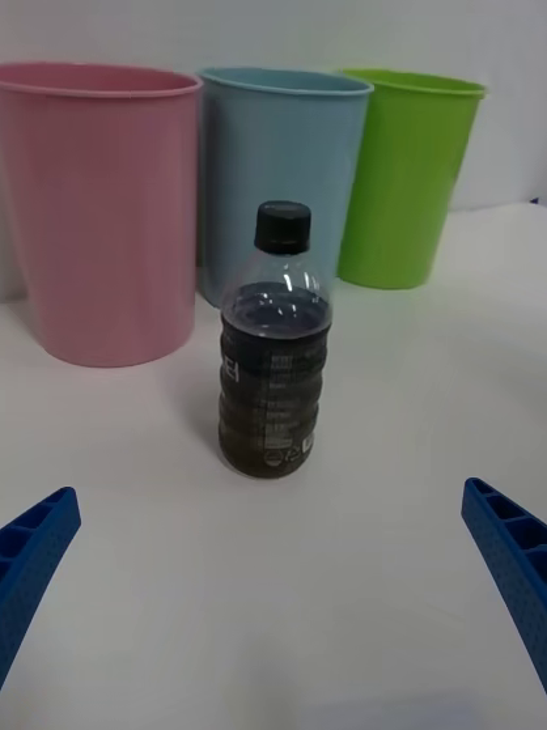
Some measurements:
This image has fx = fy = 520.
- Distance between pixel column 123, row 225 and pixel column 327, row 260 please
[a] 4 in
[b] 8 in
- b
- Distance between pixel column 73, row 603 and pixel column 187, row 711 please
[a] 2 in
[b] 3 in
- b
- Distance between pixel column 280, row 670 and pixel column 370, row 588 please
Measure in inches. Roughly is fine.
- 3 in
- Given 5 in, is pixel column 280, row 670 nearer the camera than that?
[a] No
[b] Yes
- a
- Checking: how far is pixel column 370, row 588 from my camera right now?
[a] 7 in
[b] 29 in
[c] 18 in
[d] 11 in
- d
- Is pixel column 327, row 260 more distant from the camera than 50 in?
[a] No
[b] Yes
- a
